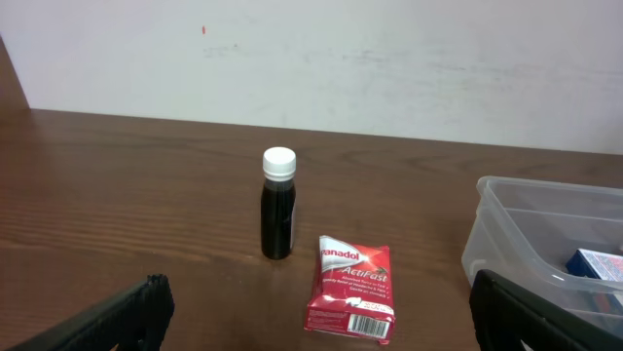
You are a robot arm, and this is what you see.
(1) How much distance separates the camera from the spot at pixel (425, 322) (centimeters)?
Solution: About 27.8 cm.
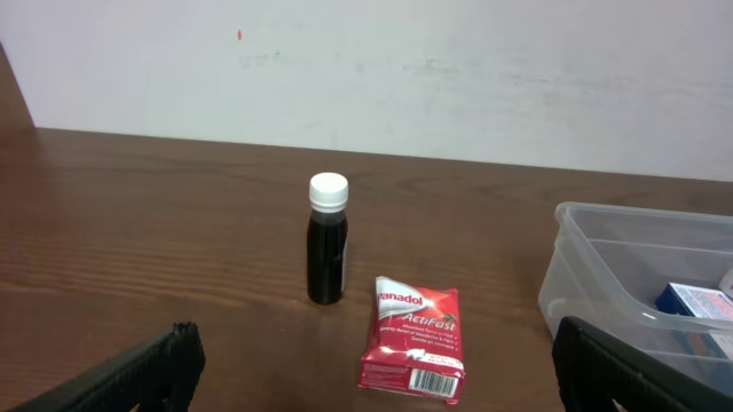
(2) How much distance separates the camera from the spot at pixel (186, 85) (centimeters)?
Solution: About 55.0 cm.
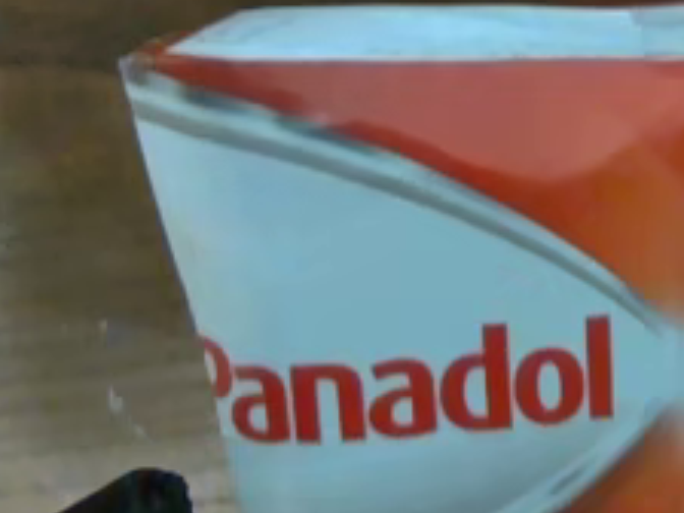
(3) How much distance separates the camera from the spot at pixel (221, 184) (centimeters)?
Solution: About 8.3 cm.
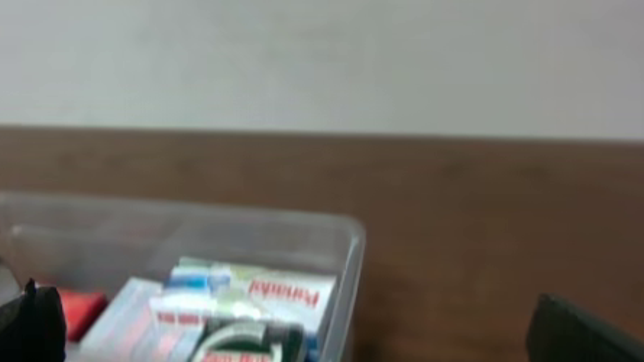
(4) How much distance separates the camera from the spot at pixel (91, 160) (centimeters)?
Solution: About 64.4 cm.
